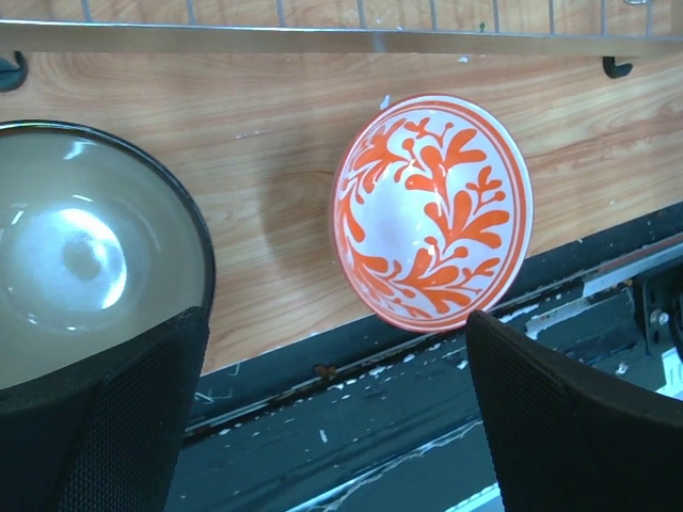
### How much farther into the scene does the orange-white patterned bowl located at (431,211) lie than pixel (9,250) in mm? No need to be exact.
75 millimeters

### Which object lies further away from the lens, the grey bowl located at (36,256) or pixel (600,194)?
Pixel (600,194)

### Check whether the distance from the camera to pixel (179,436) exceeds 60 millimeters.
Yes

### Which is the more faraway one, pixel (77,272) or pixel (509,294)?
Pixel (509,294)

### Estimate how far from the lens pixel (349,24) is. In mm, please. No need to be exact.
257 millimeters

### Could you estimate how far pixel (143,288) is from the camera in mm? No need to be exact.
215 millimeters

